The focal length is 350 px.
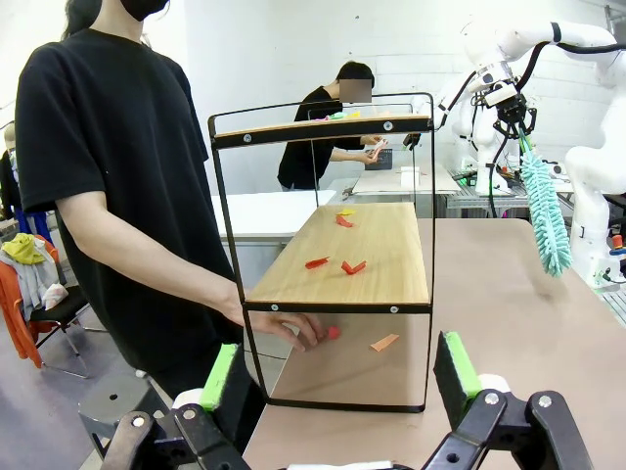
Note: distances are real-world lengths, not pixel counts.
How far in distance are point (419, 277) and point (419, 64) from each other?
10.780 feet

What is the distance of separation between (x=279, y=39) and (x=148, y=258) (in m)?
3.413

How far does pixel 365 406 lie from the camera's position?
1.361ft

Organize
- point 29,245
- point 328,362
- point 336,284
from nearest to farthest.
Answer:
1. point 336,284
2. point 328,362
3. point 29,245

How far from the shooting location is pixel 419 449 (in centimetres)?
34.6

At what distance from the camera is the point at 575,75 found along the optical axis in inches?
105.59

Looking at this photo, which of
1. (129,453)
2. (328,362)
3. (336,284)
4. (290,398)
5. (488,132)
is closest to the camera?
(129,453)

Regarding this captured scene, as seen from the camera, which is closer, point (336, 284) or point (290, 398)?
point (336, 284)

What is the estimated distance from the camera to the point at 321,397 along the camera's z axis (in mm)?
447

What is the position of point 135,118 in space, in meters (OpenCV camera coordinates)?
(-0.273, -0.196, 0.445)

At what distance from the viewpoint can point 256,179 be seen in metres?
2.771

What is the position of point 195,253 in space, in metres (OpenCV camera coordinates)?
(-0.227, 0.001, 0.610)

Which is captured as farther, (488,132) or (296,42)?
(296,42)

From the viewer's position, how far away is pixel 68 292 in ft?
5.146

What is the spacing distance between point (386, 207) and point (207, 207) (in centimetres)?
34.3

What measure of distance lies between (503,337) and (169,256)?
1.723 ft

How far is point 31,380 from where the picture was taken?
4.954 feet

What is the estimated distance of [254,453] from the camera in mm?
362

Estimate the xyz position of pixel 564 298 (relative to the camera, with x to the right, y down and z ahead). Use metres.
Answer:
(0.484, 0.091, 0.584)

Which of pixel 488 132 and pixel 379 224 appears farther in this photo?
pixel 488 132

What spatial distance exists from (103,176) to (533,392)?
66.0cm

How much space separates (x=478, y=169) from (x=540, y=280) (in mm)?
1329

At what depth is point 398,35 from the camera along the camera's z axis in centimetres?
291.0
